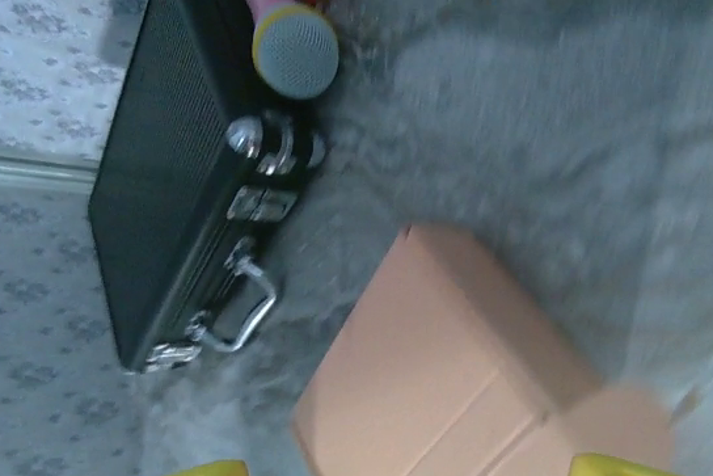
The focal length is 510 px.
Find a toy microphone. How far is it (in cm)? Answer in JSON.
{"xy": [295, 45], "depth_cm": 29.1}
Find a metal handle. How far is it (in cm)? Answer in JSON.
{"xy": [240, 262], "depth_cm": 36.1}
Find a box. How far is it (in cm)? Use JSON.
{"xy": [447, 409], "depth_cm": 20.6}
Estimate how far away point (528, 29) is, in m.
0.225
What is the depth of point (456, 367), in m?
0.203
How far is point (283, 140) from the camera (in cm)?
30.2
